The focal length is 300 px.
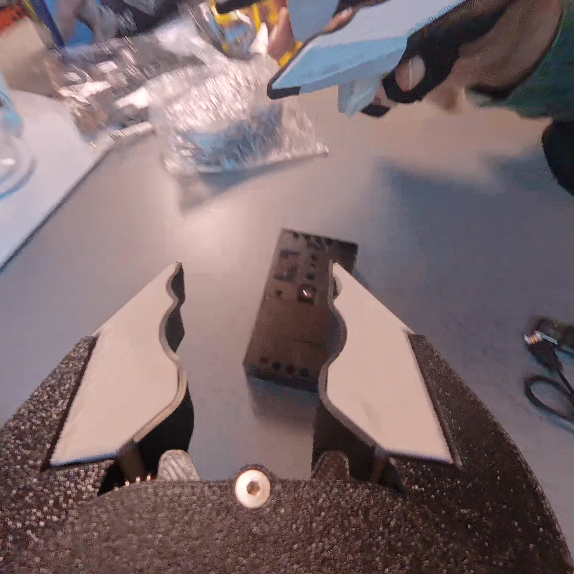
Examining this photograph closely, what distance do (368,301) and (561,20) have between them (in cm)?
24.9

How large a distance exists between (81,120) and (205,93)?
0.127 m

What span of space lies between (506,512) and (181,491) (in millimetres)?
57

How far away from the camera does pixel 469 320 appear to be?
22.5 cm

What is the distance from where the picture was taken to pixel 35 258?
222 millimetres

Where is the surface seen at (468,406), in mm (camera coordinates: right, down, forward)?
(42, 29, 74)

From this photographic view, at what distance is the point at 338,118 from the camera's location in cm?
33.3

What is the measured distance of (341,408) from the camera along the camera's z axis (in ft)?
0.232

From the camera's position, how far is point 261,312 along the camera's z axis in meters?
0.190

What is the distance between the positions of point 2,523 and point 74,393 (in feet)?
0.088

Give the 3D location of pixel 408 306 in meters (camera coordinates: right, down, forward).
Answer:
(0.085, 0.015, 0.227)

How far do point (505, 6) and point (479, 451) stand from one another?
7.69 inches

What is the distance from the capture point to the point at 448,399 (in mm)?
75

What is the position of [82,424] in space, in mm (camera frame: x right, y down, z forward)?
(-45, 30, 61)

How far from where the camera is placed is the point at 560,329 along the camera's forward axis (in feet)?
0.707

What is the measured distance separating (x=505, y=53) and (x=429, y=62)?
0.085 m

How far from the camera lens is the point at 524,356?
21.4 cm

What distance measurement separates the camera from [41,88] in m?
0.329
